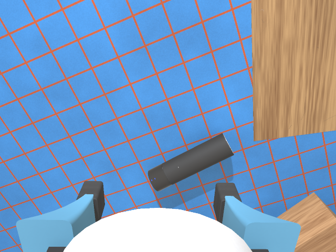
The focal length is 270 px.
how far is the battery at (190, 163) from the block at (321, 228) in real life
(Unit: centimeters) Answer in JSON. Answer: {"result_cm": 11.1}
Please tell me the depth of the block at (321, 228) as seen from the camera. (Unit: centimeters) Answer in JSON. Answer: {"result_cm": 20.4}
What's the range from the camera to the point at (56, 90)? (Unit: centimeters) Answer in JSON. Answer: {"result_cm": 19.0}
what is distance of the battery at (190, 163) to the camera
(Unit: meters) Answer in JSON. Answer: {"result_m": 0.196}
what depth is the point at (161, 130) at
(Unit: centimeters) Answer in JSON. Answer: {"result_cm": 20.5}
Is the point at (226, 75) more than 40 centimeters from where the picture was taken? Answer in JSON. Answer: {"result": false}
